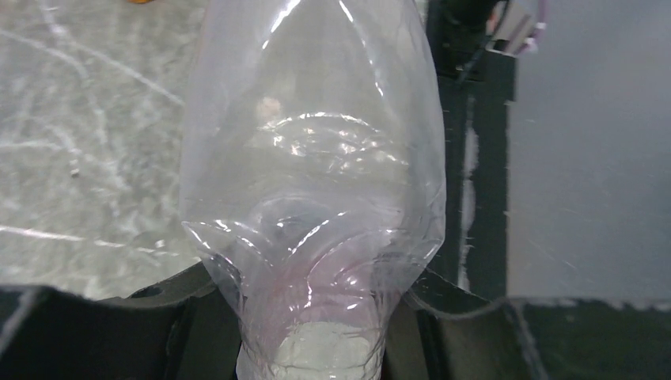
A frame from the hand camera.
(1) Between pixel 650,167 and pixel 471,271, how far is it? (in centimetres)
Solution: 29.1 cm
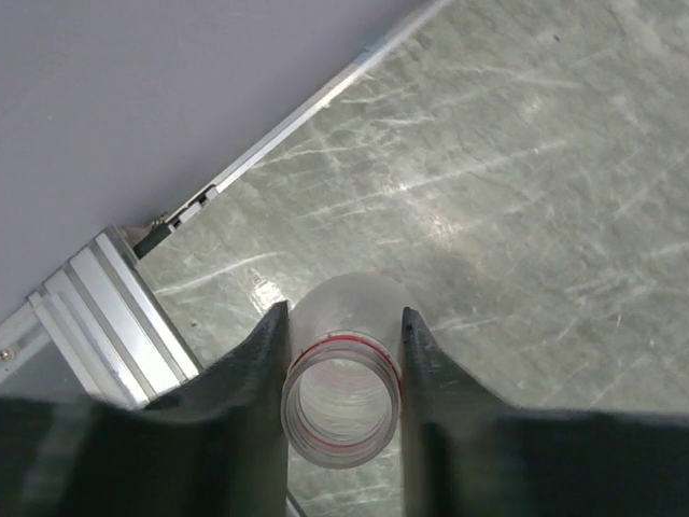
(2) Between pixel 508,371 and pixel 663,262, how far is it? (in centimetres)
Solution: 12.7 cm
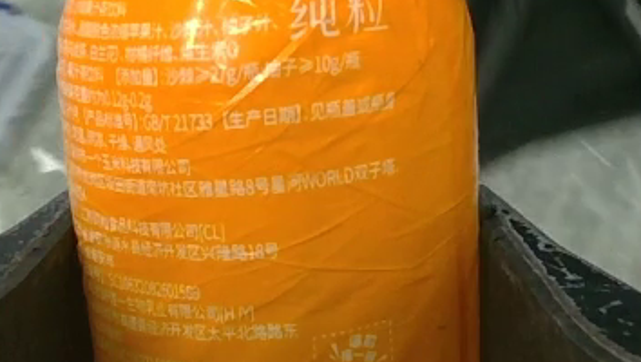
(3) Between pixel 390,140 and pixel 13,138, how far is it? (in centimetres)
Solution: 44.9 cm
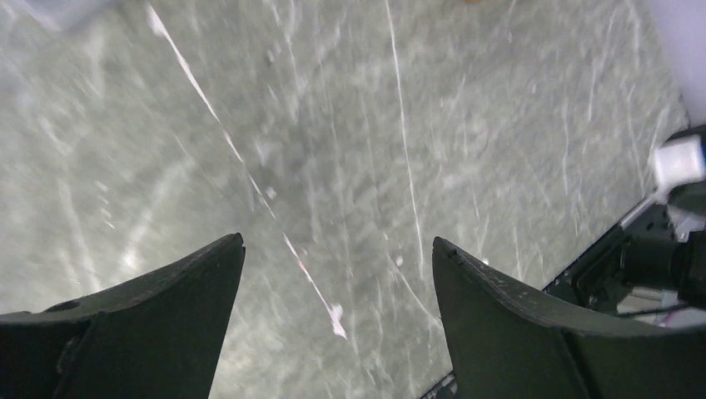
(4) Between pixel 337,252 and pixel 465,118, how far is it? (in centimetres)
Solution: 20.3 cm
